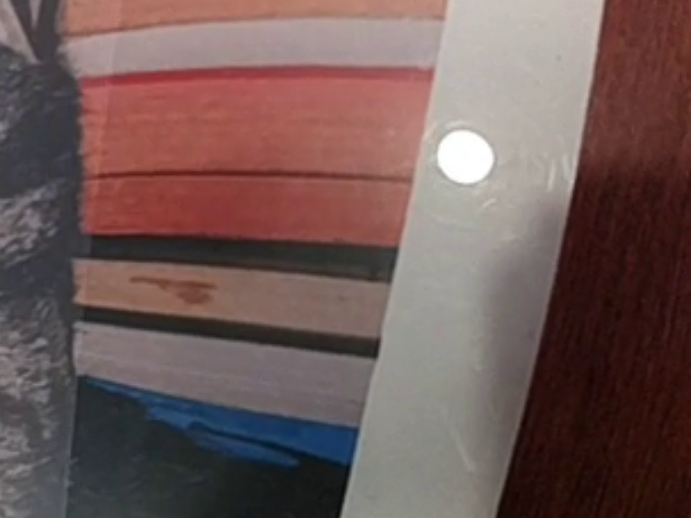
Report the depth value at the spot at 347,389. I need it in mm. Number only.
101
Is the distance from the camera to the spot at 21,414 greater than the distance to the spot at 651,398? Yes or no?
yes
Can you tell how far the spot at 126,238 is from the camera? I need it in mm. Number only.
110
How far is the spot at 637,81 from where the picture was taken? I need it in mm. Number only.
92
how far the spot at 637,81 from the spot at 651,398
I need it in mm. Number only.
39
The spot at 416,259 is how far from the camera? I need it in mm. Number only.
99
How far does the camera sit from the spot at 183,357? I need it in mm. Number only.
108
What distance is there between the spot at 126,238 and the spot at 416,259? I need it in mm. Number only.
42
